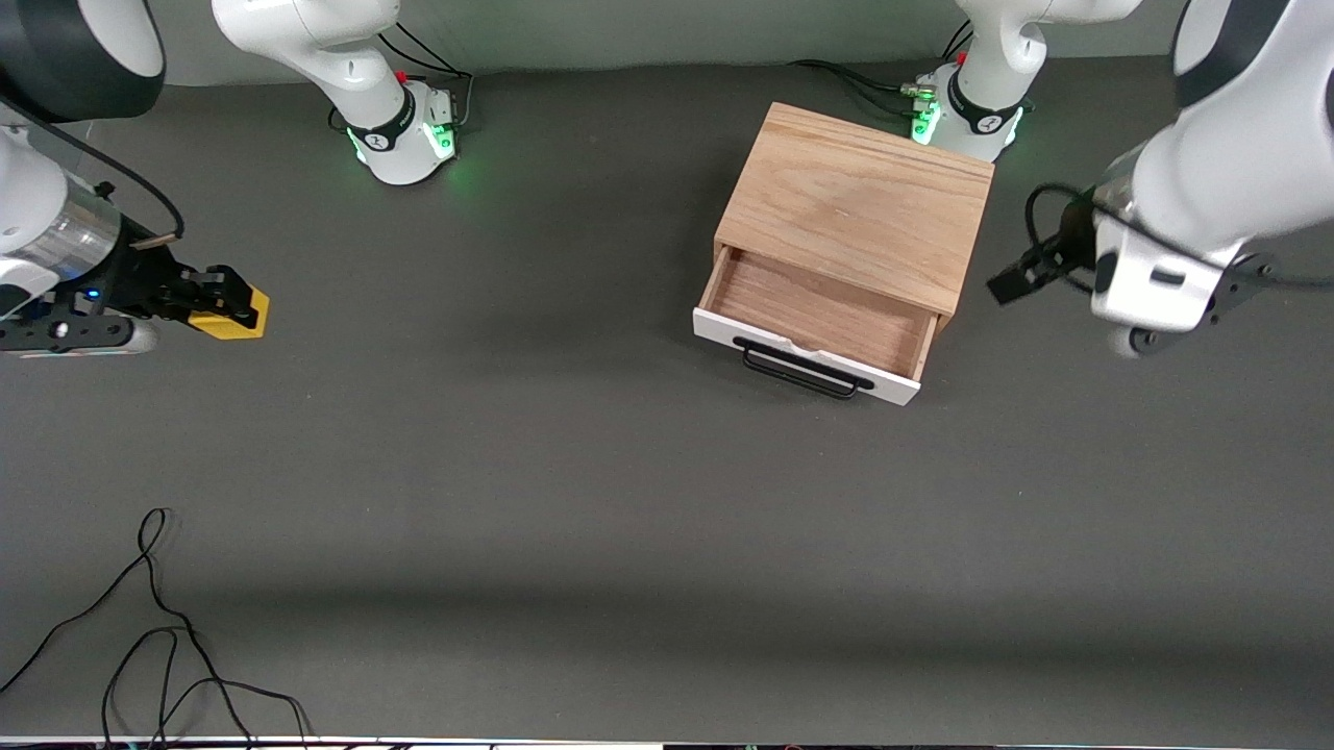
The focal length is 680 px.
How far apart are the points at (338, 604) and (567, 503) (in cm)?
36.3
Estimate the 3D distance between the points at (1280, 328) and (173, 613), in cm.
177.6
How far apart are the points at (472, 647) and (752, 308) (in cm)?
64.1
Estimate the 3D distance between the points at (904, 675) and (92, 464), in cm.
130.7
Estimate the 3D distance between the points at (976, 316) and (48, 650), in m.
1.526
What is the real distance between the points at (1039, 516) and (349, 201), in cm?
128.6
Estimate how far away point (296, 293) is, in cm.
119.8
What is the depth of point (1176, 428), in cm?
104.5
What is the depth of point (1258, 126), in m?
0.338
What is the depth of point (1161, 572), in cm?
97.2
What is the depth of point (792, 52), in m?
1.326
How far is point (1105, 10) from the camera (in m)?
0.908
